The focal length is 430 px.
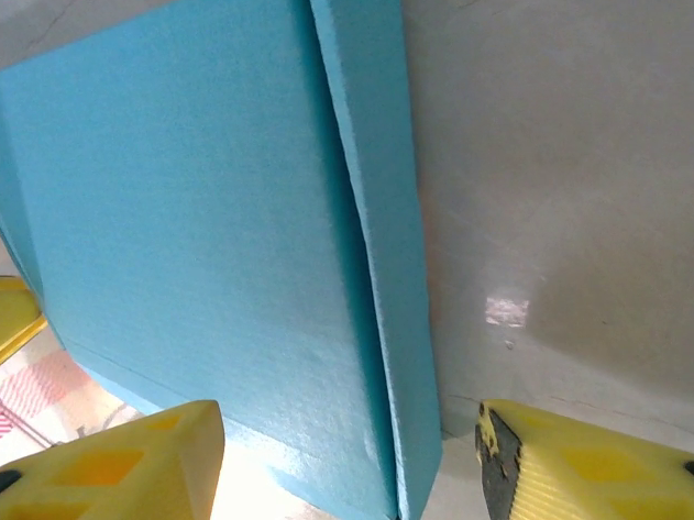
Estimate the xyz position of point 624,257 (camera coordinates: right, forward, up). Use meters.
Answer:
(0.054, 0.085, 0.000)

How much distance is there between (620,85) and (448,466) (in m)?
0.119

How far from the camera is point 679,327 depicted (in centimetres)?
8.5

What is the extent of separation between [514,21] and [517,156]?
0.081ft

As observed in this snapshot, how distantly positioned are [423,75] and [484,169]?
2.4 centimetres

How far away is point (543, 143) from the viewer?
8.4 cm

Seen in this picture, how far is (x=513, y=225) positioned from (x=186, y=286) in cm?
10.3

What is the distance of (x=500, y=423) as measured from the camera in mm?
80

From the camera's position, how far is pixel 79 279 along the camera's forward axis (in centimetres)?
19.0

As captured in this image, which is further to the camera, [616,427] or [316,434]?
[316,434]

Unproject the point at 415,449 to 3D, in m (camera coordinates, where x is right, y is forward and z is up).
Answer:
(0.019, 0.122, -0.053)

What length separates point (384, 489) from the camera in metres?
0.129

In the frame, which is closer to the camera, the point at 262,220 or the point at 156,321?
the point at 262,220

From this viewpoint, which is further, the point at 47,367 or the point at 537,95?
the point at 47,367

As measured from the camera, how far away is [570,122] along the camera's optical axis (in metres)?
0.080

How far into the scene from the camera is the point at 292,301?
115mm

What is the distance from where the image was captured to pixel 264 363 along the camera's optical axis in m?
0.135

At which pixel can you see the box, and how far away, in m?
[193, 214], 0.125 m
